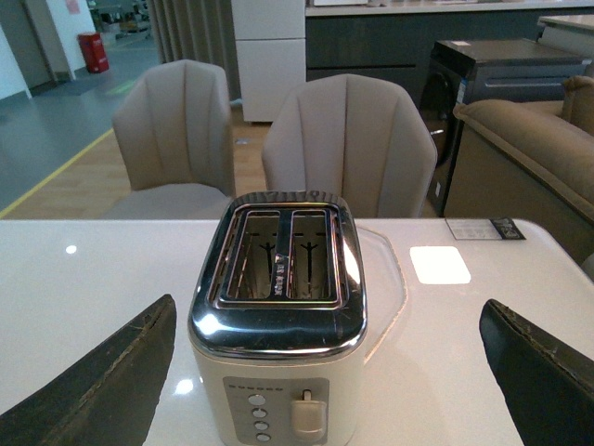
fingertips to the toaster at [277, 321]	200 mm.
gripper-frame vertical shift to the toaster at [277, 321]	141 mm down.
